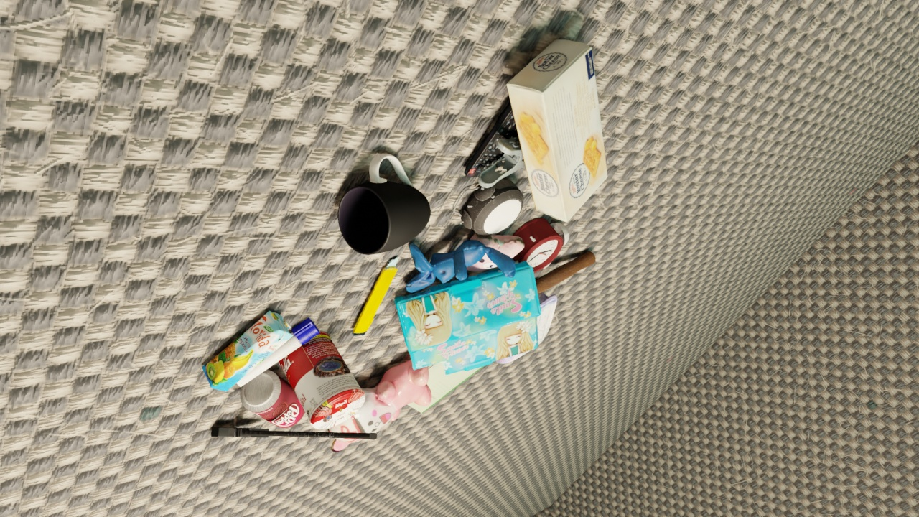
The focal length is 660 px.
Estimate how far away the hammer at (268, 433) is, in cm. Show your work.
Opposite edges: (211, 432), (376, 434)
Physical span across the view ≈ 23.7 cm
Span in pixels = sqrt((376 - 211)^2 + (434 - 432)^2) = 165 px
Depth = focal length * physical span / span in pixels = 660 * 23.7 / 165 = 94.8 cm
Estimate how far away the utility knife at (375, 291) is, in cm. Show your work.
Opposite edges: (396, 255), (357, 335)
Physical span across the view ≈ 13.3 cm
Span in pixels = sqrt((396 - 357)^2 + (335 - 255)^2) = 89 px
Depth = focal length * physical span / span in pixels = 660 * 13.3 / 89 = 98.6 cm
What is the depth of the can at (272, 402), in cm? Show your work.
Opposite edges: (250, 380), (295, 424)
Physical span across the view ≈ 9.4 cm
Span in pixels = sqrt((295 - 250)^2 + (424 - 380)^2) = 63 px
Depth = focal length * physical span / span in pixels = 660 * 9.4 / 63 = 98.5 cm
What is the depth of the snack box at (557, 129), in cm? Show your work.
Opposite edges: (546, 47), (569, 220)
Physical span across the view ≈ 22.4 cm
Span in pixels = sqrt((569 - 546)^2 + (220 - 47)^2) = 175 px
Depth = focal length * physical span / span in pixels = 660 * 22.4 / 175 = 84.5 cm
